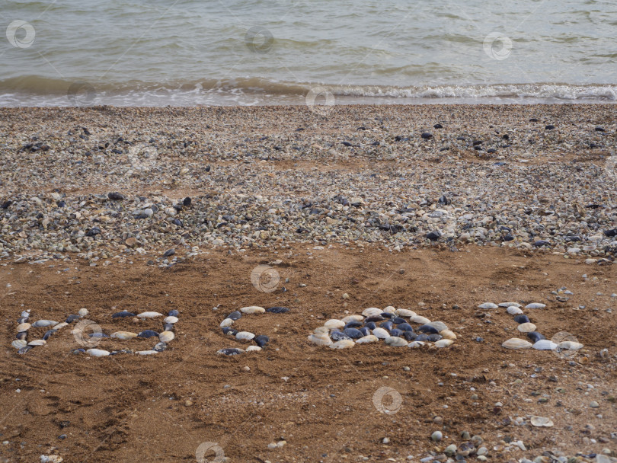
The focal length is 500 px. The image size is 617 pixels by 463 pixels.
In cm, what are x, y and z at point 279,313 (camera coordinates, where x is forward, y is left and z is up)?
(446, 26, -73)

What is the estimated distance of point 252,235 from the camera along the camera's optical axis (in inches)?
231

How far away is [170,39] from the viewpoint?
645 inches

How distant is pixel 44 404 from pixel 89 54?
47.9ft

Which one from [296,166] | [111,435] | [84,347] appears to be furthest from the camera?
[296,166]

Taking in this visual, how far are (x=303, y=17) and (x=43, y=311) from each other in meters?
16.1

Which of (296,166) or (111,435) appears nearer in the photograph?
(111,435)

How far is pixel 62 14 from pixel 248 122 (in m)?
12.6

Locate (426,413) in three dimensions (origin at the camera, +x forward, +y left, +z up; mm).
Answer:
(3215, -759, -1171)

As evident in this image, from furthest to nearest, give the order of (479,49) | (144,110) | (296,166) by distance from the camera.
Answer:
(479,49), (144,110), (296,166)

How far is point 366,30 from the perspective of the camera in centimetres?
1664

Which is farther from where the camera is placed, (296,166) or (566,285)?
(296,166)

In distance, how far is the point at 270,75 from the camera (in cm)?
1402

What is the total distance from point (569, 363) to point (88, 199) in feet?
19.3

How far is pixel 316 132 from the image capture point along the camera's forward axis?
31.8 ft

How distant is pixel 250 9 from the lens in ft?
61.9

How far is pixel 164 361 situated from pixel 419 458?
2.04 m

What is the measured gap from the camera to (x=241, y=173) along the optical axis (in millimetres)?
7723

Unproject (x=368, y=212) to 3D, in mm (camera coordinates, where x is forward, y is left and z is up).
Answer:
(6242, -748, 234)

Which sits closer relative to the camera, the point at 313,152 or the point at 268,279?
the point at 268,279

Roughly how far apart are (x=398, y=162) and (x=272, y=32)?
416 inches

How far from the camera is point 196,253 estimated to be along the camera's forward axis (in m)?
5.56

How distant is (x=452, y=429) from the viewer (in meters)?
3.05
